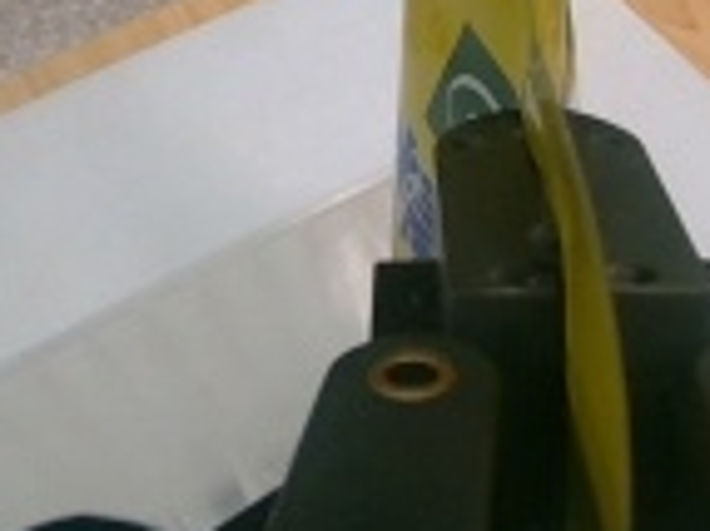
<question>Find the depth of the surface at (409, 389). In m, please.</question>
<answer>0.072 m.</answer>
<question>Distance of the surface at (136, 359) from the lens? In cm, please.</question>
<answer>27.5 cm.</answer>
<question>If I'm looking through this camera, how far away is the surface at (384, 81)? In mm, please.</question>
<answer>417 mm.</answer>
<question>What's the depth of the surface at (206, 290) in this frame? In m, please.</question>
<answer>0.271 m.</answer>
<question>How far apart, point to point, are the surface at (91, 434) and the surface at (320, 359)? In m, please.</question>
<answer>0.063 m.</answer>
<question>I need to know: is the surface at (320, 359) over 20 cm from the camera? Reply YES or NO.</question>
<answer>YES.</answer>
